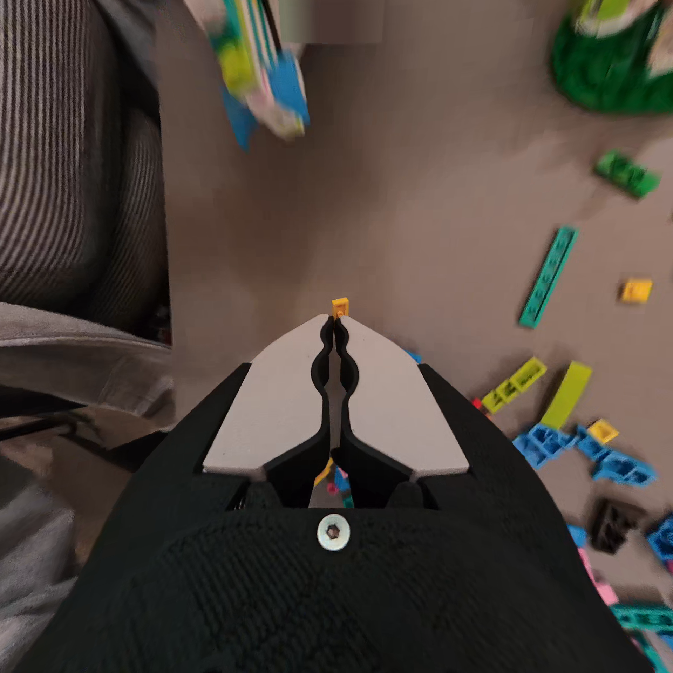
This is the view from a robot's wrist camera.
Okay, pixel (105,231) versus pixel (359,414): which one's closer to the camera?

pixel (359,414)

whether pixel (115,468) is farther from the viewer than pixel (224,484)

yes

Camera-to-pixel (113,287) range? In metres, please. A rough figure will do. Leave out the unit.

0.28

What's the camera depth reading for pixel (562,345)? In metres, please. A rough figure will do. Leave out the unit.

0.14

